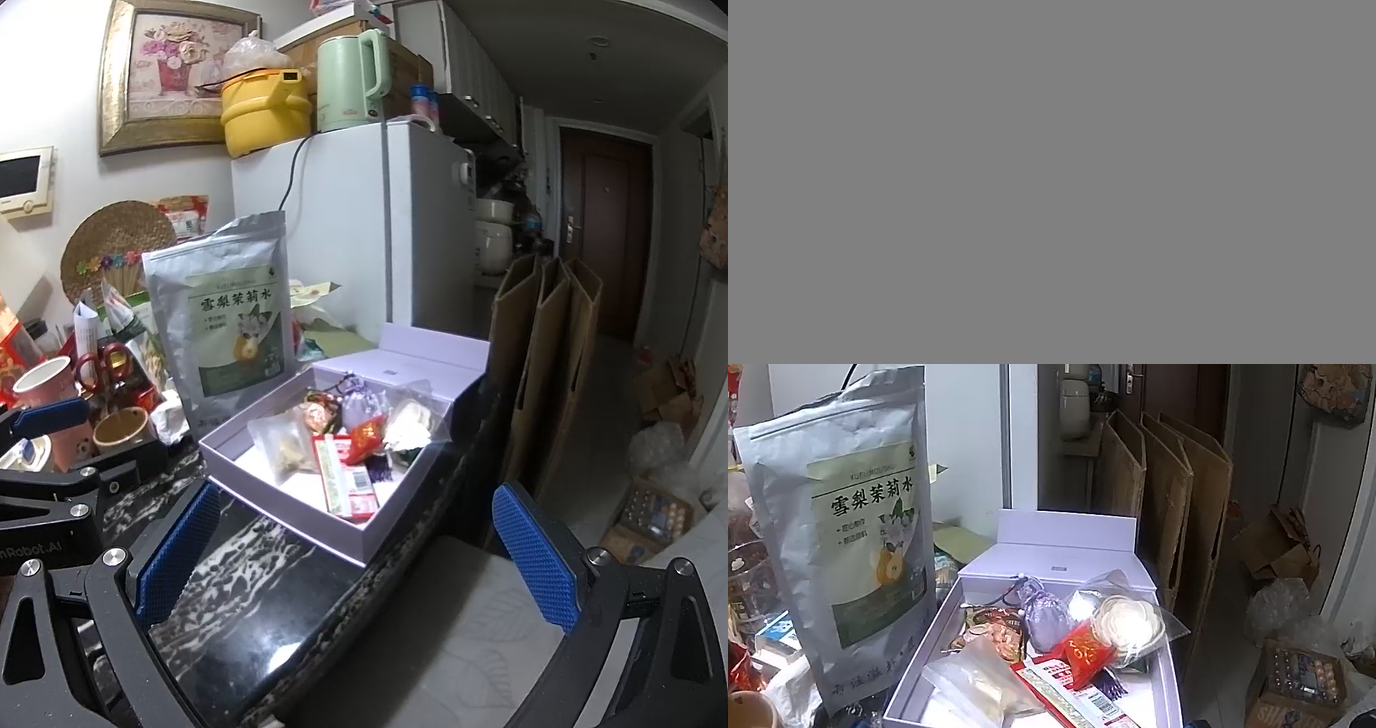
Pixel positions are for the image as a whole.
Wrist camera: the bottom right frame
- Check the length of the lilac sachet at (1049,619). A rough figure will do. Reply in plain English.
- Tip to tip, the lilac sachet at (1049,619) measures about 3 in.
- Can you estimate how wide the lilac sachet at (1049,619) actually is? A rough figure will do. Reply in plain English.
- Side to side, the width of the lilac sachet at (1049,619) is about 2 in.
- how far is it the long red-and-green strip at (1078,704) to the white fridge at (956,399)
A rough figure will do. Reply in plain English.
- The real-world distance between the long red-and-green strip at (1078,704) and the white fridge at (956,399) is approximately 19 in.
